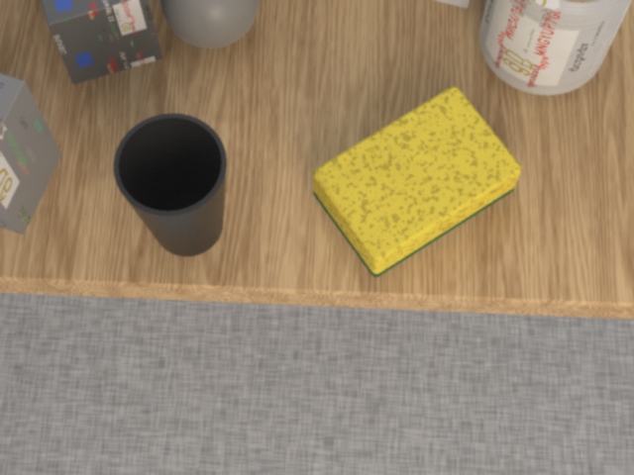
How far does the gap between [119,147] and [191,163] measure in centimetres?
6.3

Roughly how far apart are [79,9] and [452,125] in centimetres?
24.9

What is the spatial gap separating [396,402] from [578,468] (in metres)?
0.234

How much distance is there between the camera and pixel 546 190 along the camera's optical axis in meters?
0.725

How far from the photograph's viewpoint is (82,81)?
75.4cm

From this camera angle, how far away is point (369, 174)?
0.692 m

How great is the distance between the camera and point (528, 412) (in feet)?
4.435

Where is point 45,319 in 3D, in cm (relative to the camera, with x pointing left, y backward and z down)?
(35.0, -139.7, 10.5)

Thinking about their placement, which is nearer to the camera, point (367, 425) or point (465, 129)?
point (465, 129)

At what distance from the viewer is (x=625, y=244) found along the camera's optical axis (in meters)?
0.711

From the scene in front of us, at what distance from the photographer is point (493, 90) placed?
0.752 meters

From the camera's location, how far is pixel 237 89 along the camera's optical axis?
2.471ft

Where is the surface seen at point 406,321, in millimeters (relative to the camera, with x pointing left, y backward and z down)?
(-115, -1395, 108)

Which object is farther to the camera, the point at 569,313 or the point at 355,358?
the point at 355,358

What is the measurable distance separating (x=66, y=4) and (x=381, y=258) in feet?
0.840

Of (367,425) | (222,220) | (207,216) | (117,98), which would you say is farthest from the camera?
(367,425)

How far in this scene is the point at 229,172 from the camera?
730mm
